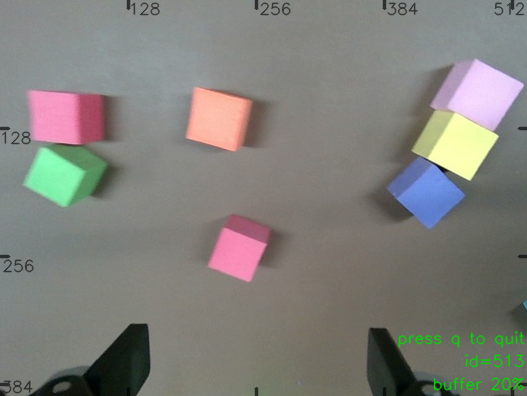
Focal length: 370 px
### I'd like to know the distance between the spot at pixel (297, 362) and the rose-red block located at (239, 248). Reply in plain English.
The Euclidean distance from the spot at pixel (297, 362) to the rose-red block located at (239, 248) measures 242 millimetres.

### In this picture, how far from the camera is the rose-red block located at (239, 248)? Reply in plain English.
The rose-red block located at (239, 248) is at a depth of 483 millimetres.

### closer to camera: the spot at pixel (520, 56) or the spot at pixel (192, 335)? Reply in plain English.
Measured from the camera, the closer of the spot at pixel (520, 56) and the spot at pixel (192, 335) is the spot at pixel (520, 56).

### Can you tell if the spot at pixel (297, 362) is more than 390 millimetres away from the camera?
Yes

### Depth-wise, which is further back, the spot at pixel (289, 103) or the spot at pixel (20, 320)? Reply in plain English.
Of the two, the spot at pixel (289, 103) and the spot at pixel (20, 320), the farther is the spot at pixel (20, 320).

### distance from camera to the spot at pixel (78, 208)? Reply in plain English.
The spot at pixel (78, 208) has a depth from the camera of 559 millimetres.

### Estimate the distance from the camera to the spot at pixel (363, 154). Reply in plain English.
The z-distance from the camera to the spot at pixel (363, 154) is 495 millimetres.

